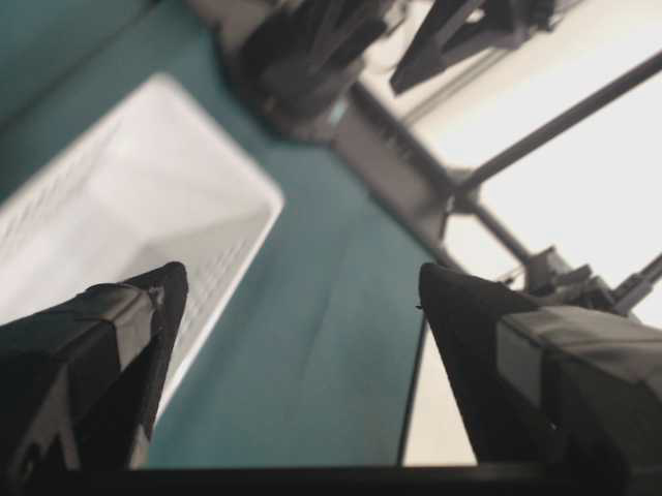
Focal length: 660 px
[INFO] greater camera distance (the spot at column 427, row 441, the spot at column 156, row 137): the spot at column 427, row 441
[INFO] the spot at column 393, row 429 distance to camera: 66.1 centimeters
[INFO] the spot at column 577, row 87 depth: 126.9 centimeters
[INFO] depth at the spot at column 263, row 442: 55.2 centimeters
